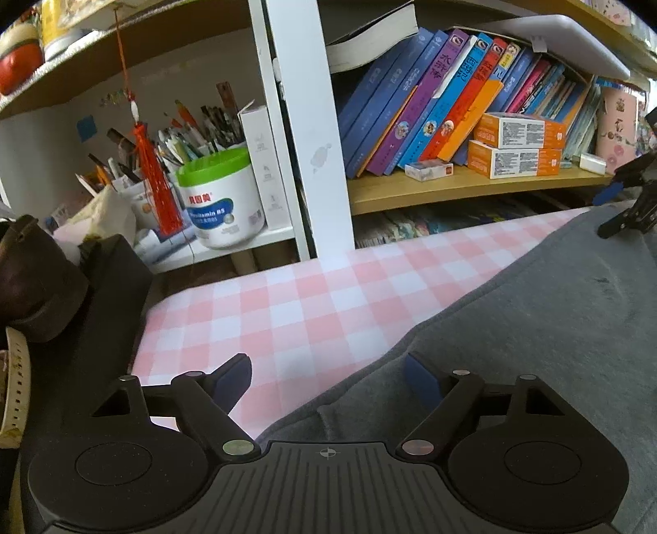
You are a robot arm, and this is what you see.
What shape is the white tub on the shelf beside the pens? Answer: It is roughly cylindrical, like a small bucket.
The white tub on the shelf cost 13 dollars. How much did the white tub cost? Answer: 13 dollars.
distance from camera to the spot at (x=469, y=401), in cm? Answer: Approximately 7.7 centimeters
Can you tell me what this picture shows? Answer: A black gripper reaches over a pink-and-white checkered surface partly covered by grey fabric, with shelves of books, pens and containers behind it.
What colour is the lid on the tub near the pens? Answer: Bright green.
Nearer to camera: the checkered worktop located at (x=288, y=312), or the spot at (x=515, y=402)? Answer: The spot at (x=515, y=402)
